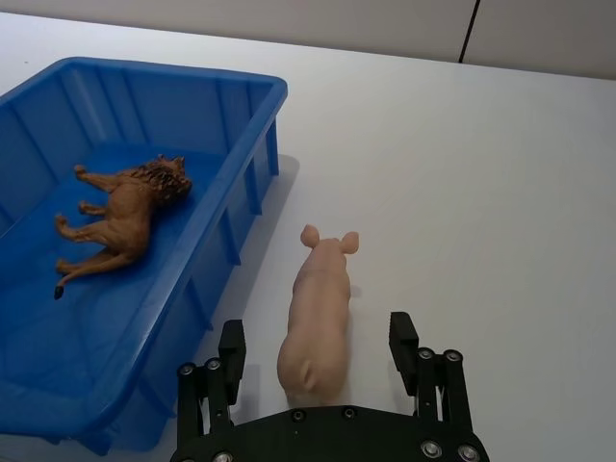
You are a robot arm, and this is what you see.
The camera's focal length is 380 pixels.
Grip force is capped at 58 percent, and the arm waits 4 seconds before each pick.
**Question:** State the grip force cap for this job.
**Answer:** 58 percent

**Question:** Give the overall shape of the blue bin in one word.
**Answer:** Rectangular

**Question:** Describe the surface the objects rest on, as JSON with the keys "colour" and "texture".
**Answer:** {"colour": "white", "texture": "smooth"}

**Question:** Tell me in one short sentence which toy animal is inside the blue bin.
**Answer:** The toy lion is inside the blue bin.

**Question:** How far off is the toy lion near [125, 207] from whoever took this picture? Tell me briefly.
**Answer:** Around 23.5cm.

